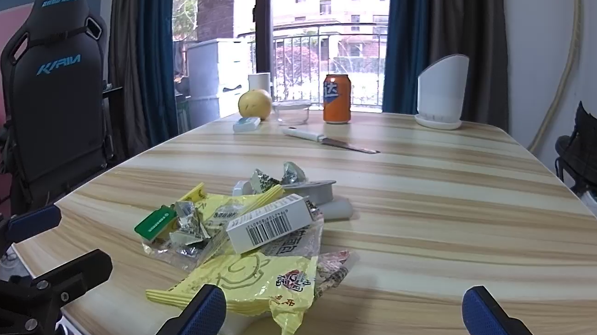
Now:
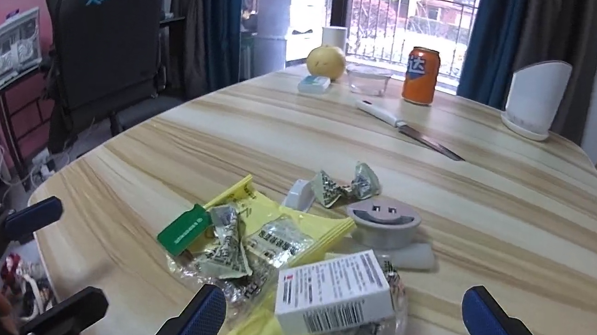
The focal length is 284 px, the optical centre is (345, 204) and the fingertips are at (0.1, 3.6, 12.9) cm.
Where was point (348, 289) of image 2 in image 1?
[275, 208]
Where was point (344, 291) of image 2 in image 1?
[273, 209]
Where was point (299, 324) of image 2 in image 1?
[244, 235]
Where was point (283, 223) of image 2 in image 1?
[231, 204]
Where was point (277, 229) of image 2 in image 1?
[226, 208]
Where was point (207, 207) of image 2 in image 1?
[171, 205]
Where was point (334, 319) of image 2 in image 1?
[268, 229]
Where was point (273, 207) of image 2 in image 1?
[223, 198]
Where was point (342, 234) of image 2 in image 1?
[274, 196]
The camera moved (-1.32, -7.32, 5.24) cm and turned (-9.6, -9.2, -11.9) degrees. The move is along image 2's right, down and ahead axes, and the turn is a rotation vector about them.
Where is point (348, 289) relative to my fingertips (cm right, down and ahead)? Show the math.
Match in image 1: (275, 208)
Lens distortion: small
Without the rotation = (275, 208) rotated by (9.6, 9.2, 11.9) degrees = (327, 151)
Disparity in y = 151 - 289 = -138 px
Pixels from centre = 151 - 204 = -53 px
Depth = (focal length * move down - pixels from centre * move ahead) / disparity = (284 * (-7.32) - (-53) * 5.24) / (-138) = (-2078.88 - (-277.72)) / (-138) = -1801.16 / (-138) = 13.1 cm
Right of the camera = (x - centre x) * depth / focal length = (348 - 345) * 13.1 / 284 = 0.1 cm
Down from the camera = (y - centre y) * depth / focal length = (289 - 204) * 13.1 / 284 = 3.9 cm
From the fingertips = (right, down, depth) - fingertips = (0.1, 3.9, 13.1) - (0.1, 3.6, 12.9) = (0.0, 0.3, 0.2) cm
Between the fingers? yes
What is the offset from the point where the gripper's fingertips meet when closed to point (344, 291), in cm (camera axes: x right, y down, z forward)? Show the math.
Match in image 1: (273, 209)
Lens distortion: small
Without the rotation = (273, 209) rotated by (9.6, 9.2, 11.9) degrees = (325, 152)
Disparity in y = 152 - 291 = -139 px
Pixels from centre = 152 - 204 = -52 px
Depth = (focal length * move down - pixels from centre * move ahead) / disparity = (284 * (-7.32) - (-52) * 5.24) / (-139) = (-2078.88 - (-272.48)) / (-139) = -1806.4 / (-139) = 13.0 cm
Right of the camera = (x - centre x) * depth / focal length = (344 - 345) * 13.0 / 284 = 0.0 cm
Down from the camera = (y - centre y) * depth / focal length = (291 - 204) * 13.0 / 284 = 4.0 cm
From the fingertips = (right, down, depth) - fingertips = (0.0, 4.0, 13.0) - (0.1, 3.6, 12.9) = (-0.1, 0.4, 0.1) cm
Between the fingers? yes
